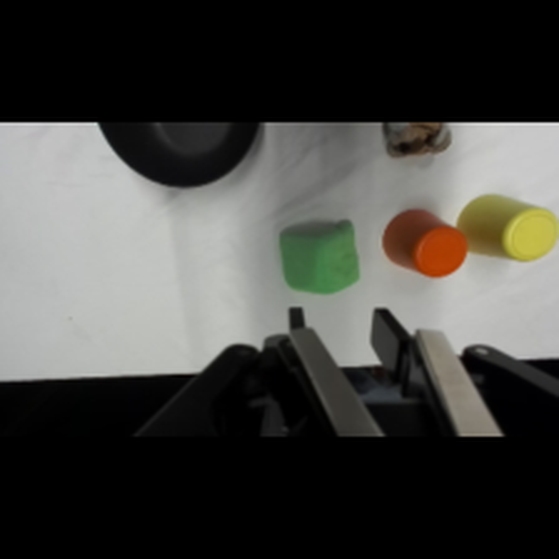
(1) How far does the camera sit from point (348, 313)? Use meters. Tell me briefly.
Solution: 0.443 metres, roughly.
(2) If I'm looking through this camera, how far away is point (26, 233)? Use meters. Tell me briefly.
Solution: Roughly 0.413 metres.
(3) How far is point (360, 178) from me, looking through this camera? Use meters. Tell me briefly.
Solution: 0.387 metres, roughly.
